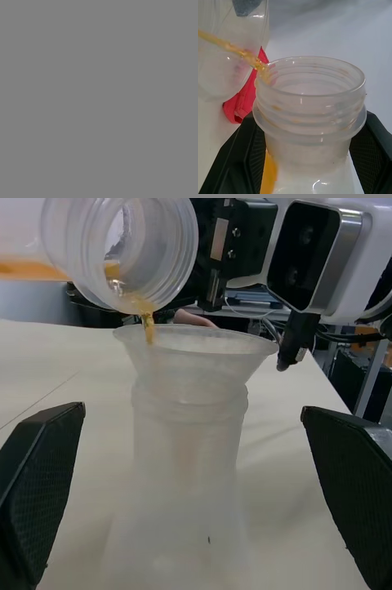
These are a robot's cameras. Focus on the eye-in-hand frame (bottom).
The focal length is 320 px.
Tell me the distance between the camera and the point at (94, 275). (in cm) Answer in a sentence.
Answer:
Judging by eye, the point at (94, 275) is 11.3 cm from the camera.
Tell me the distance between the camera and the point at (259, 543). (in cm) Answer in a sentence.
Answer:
Judging by eye, the point at (259, 543) is 20.9 cm from the camera.
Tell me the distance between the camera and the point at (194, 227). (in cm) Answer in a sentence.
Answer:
Judging by eye, the point at (194, 227) is 14.1 cm from the camera.
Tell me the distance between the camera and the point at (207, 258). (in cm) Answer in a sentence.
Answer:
Judging by eye, the point at (207, 258) is 15.7 cm from the camera.
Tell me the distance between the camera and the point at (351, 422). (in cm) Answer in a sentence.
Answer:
Judging by eye, the point at (351, 422) is 8.0 cm from the camera.
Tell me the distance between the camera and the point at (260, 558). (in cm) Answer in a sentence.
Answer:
Judging by eye, the point at (260, 558) is 19.8 cm from the camera.
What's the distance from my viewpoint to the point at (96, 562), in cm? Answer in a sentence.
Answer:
Along the camera's viewing axis, the point at (96, 562) is 18.2 cm out.
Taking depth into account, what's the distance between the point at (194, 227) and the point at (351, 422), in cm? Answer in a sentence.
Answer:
The segment joining the point at (194, 227) and the point at (351, 422) has a length of 11.0 cm.
